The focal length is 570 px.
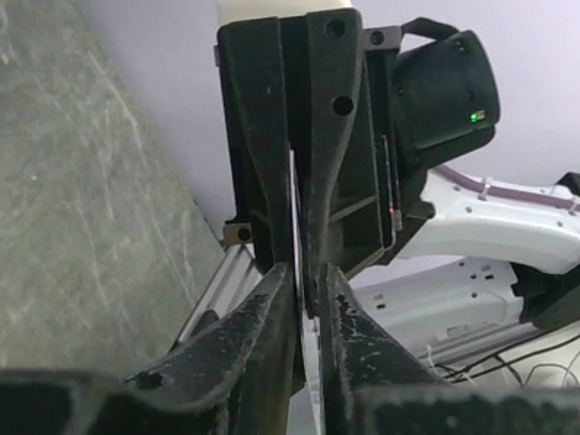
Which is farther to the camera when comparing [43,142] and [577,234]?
[43,142]

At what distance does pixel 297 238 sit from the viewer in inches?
7.30

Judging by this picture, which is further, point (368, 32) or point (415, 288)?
point (415, 288)

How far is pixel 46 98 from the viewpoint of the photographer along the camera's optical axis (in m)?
0.577

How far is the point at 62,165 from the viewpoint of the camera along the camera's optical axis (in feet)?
1.822

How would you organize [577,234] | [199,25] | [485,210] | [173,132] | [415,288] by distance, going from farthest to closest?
[173,132]
[199,25]
[415,288]
[577,234]
[485,210]

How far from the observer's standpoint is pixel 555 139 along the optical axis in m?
0.757

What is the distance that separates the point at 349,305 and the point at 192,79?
0.719m

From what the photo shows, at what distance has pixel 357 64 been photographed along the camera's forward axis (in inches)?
8.45

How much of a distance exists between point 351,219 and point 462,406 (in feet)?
0.662

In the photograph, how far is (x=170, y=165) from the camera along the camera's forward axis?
2.508 ft

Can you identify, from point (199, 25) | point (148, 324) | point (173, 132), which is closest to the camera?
point (148, 324)

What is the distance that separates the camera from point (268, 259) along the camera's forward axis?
23.4cm

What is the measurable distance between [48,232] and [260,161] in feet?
1.180

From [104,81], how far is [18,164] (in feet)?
0.747

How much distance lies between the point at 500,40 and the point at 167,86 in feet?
1.472

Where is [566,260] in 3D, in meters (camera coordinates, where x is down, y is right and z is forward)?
(0.035, 0.227, 0.454)

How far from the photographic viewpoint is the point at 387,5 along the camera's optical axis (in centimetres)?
71.6

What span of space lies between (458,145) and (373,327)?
0.248m

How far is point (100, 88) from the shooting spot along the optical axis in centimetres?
68.0

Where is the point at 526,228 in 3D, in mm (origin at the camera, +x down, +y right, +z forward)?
(8, 180, 423)

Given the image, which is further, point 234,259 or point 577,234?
point 234,259

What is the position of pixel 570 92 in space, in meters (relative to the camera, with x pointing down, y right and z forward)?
(-0.166, 0.372, 0.730)
